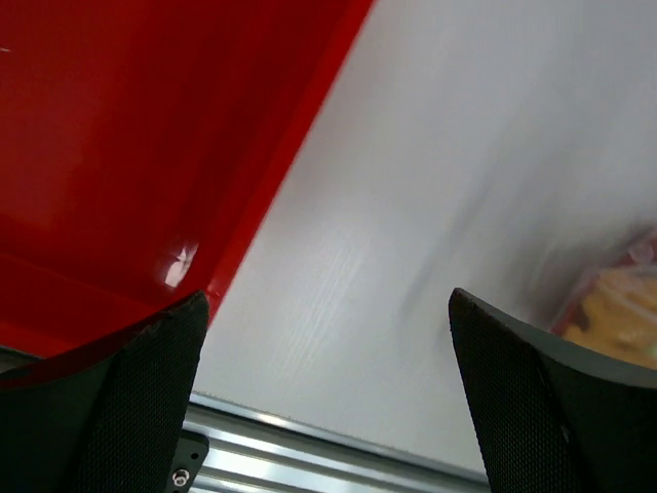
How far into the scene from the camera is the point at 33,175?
0.260 m

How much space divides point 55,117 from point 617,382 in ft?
1.020

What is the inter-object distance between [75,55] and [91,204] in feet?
0.307

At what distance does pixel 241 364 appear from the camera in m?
0.338

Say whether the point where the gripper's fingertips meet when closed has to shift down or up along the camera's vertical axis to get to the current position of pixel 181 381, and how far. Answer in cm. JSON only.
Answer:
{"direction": "down", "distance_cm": 2.6}

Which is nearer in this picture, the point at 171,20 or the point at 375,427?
the point at 171,20

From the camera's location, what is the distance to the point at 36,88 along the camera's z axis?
0.250 meters

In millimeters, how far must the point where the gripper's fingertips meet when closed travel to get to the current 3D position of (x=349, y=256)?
190

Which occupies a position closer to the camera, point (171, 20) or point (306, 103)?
point (306, 103)

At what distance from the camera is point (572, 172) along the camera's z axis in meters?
0.377

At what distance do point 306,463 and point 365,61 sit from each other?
36.3cm

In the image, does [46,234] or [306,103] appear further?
[46,234]

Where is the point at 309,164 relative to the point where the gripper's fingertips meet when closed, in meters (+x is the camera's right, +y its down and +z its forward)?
(-0.014, -0.076, 0.160)

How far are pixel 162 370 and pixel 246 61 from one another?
0.224m

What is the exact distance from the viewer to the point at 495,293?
39.3cm

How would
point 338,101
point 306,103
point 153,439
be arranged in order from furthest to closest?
point 338,101 → point 306,103 → point 153,439

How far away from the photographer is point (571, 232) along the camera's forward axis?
1.303ft

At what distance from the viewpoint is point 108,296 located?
10.90 inches

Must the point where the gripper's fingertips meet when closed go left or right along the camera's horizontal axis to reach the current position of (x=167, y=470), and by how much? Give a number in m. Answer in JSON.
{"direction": "left", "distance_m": 0.045}

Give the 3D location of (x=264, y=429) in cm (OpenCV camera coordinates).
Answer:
(-6.0, 17.0, 35.7)

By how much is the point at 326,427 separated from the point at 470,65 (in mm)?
345

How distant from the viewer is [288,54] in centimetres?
26.1

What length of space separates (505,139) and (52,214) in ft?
1.167

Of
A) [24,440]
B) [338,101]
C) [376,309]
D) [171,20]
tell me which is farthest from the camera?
[376,309]

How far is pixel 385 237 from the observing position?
344mm

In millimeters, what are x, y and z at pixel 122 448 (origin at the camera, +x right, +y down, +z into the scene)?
(-47, 47, 89)

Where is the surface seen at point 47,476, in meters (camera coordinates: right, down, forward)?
(-0.049, 0.041, 0.069)
